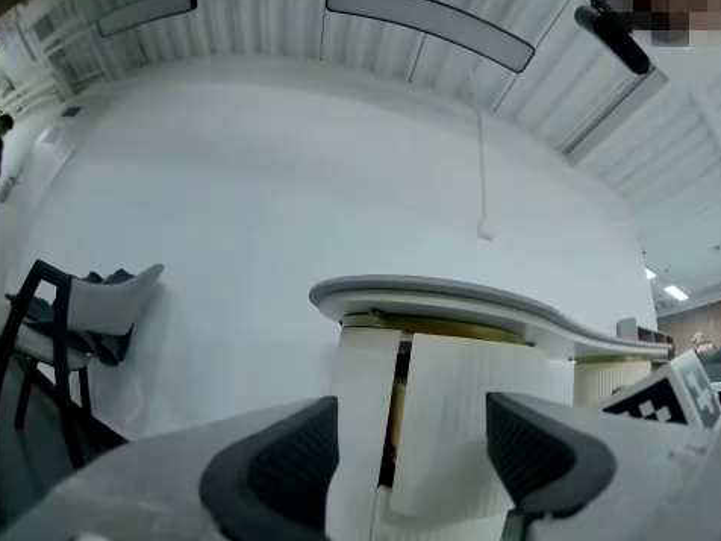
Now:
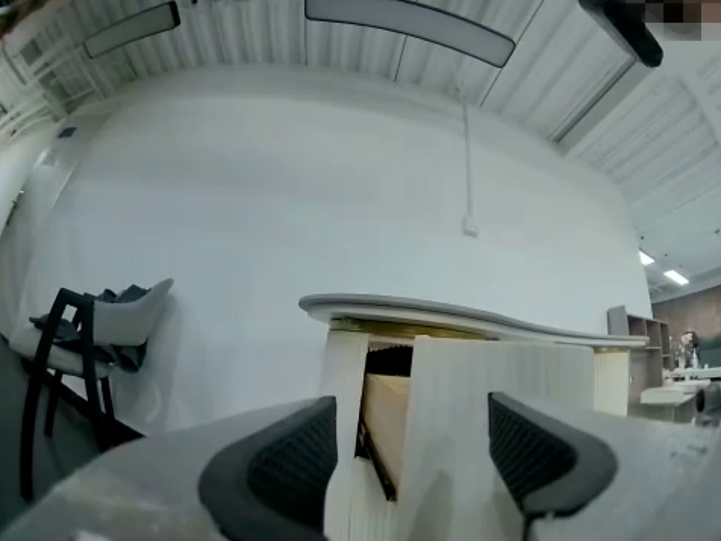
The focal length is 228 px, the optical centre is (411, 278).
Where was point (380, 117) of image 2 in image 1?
[395, 115]
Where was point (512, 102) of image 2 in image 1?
[525, 110]
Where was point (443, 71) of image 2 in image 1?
[458, 75]
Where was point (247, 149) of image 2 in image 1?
[256, 136]
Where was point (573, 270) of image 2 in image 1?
[583, 280]
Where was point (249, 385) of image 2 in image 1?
[240, 388]
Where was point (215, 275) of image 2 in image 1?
[211, 263]
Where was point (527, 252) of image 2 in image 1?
[540, 259]
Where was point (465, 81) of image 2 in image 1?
[480, 86]
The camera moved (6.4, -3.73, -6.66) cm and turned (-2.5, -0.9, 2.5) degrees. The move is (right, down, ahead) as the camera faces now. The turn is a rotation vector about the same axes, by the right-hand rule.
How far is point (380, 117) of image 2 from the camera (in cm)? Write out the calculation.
In image 1: (395, 115)
Lens distortion: too large to triangulate
Depth ~ 121.2 cm
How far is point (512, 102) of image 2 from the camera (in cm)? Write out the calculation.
In image 1: (525, 110)
Lens distortion: too large to triangulate
Depth ~ 143.7 cm
